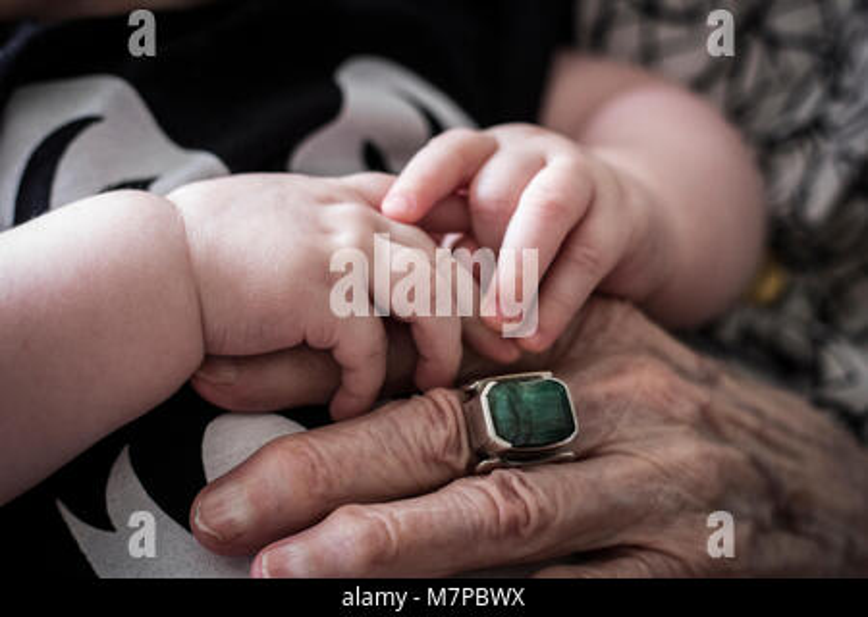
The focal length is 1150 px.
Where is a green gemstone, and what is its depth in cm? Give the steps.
Position in the image: (531, 413)
Edge pixels: (488, 405), (573, 421)
Apparent size = √((573 - 488)² + (421 - 405)²) = 86 px
Actual size ≈ 1.7 cm
Distance = focal length × actual size / apparent size = 1150 × 1.7 / 86 = 22.7 cm
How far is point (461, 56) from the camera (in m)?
0.308
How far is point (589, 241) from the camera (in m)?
0.240
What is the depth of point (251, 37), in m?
0.272
